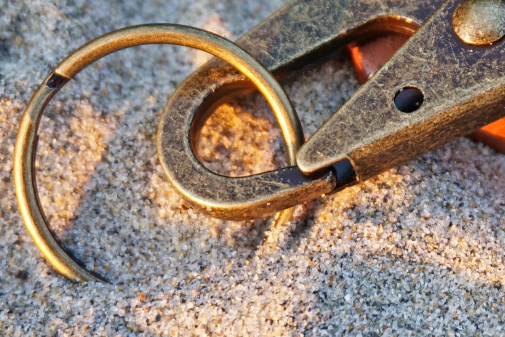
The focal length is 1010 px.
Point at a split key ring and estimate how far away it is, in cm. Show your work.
Position in the image: (219, 186)
Opposite edges: (16, 146), (301, 136)
Size in the image = sqrt((301 - 16)^2 + (146 - 136)^2) = 285 px
True size: about 3.4 cm
Depth = focal length * true size / size in the image = 1010 * 3.4 / 285 = 12.0 cm
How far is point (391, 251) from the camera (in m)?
0.124
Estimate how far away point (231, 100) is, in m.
0.132
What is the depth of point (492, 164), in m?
0.134
